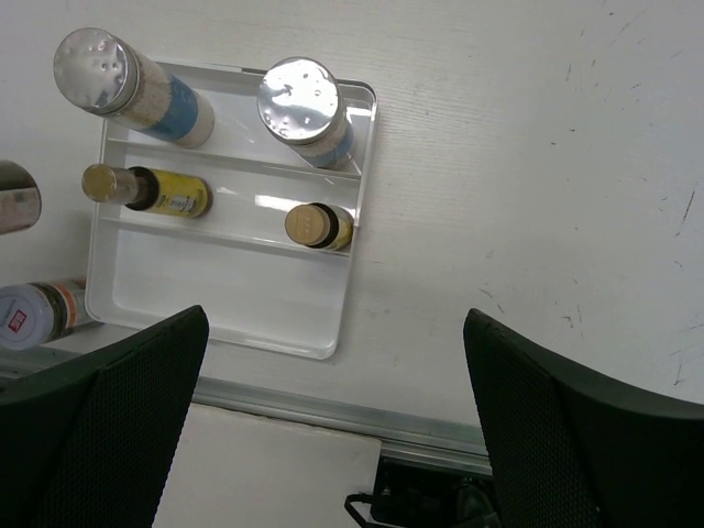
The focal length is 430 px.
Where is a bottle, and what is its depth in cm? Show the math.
Position in the image: (138, 187)
Opposite edges: (143, 210), (150, 169)
Span in the image = √((150 - 143)² + (210 - 169)²) = 42 px
Physical span ≈ 3.5 cm
Distance = focal length · physical span / span in the image = 430 · 3.5 / 42 = 35.8 cm
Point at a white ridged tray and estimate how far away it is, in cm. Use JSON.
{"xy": [270, 292], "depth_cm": 45.9}
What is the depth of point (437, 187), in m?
0.437
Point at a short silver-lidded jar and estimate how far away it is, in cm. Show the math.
Position in the image: (301, 105)
Opposite edges: (281, 142), (338, 86)
Span in the image = √((338 - 281)² + (142 - 86)²) = 80 px
Physical span ≈ 5.4 cm
Distance = focal length · physical span / span in the image = 430 · 5.4 / 80 = 29.0 cm
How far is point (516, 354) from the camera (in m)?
0.103
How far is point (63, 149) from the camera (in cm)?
47.7
